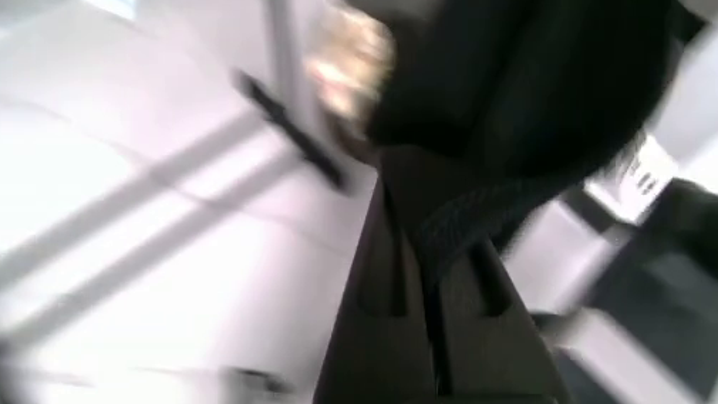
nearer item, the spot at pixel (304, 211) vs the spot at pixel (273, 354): the spot at pixel (273, 354)
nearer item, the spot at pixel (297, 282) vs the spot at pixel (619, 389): the spot at pixel (619, 389)
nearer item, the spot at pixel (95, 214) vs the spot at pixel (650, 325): the spot at pixel (650, 325)
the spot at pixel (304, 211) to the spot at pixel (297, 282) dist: 16.1 cm
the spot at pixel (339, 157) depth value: 108.6 cm
